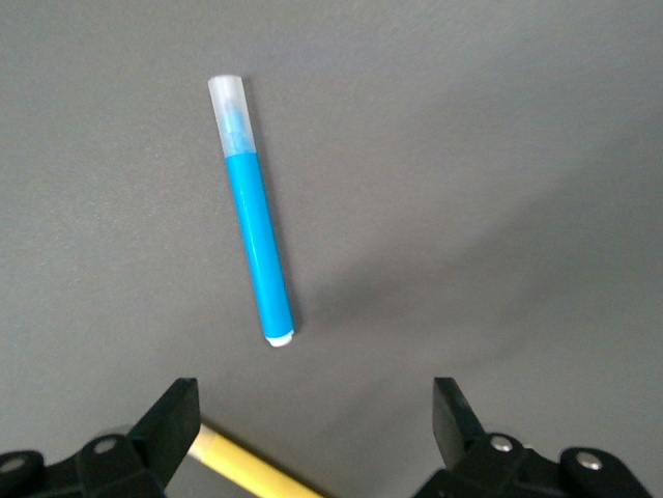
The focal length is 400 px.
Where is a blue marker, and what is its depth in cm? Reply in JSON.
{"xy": [226, 88], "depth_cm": 17.8}
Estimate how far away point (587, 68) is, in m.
0.186
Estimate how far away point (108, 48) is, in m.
0.184
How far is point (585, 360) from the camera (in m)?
0.217
